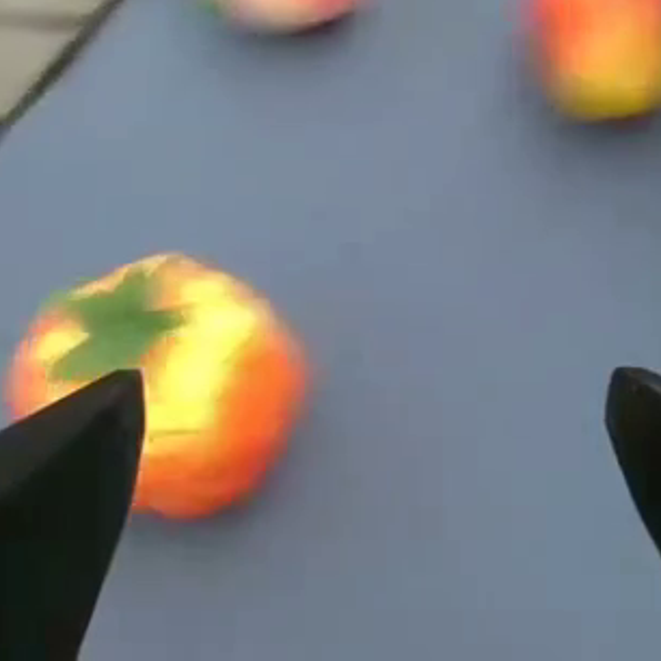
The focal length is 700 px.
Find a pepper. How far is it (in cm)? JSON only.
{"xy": [163, 381], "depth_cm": 18.2}
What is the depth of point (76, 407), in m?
0.088
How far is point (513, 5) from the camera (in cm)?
36.9
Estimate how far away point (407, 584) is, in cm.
20.6
